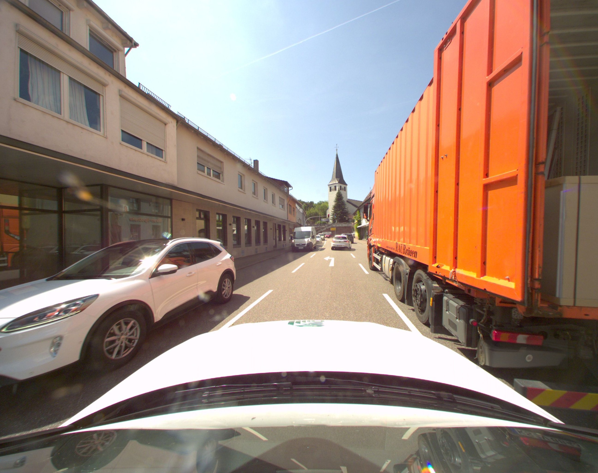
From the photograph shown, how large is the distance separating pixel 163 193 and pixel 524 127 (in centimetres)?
1000

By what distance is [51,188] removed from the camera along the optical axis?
7367 millimetres

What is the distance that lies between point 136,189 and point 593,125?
10560 mm

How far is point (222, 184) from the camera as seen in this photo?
1396cm

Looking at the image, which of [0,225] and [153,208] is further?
[153,208]

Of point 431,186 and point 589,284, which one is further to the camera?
point 431,186

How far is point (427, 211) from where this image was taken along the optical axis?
2.90 m

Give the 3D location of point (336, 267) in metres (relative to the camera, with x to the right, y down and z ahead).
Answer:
(1.52, 1.45, 10.13)

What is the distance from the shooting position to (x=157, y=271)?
360cm

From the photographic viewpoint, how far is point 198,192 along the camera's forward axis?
1158 cm

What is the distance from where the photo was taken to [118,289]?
301 centimetres

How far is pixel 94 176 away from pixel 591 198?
9.28 metres

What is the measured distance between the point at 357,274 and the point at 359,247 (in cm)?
1830

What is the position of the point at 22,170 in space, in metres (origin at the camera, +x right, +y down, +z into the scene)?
(-6.98, -1.58, 5.56)

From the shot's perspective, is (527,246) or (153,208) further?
(153,208)

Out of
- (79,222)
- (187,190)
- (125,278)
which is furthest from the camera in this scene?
(187,190)

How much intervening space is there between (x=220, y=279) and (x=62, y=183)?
247 inches

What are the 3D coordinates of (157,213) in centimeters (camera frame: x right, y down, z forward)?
(-600, -87, 922)

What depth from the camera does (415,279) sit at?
14.2 feet

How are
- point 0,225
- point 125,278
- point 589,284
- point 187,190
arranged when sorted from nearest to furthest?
point 589,284 → point 125,278 → point 0,225 → point 187,190

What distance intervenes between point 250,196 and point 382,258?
13.0 m

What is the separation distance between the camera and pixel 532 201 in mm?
1614

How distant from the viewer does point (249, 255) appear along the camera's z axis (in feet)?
56.9
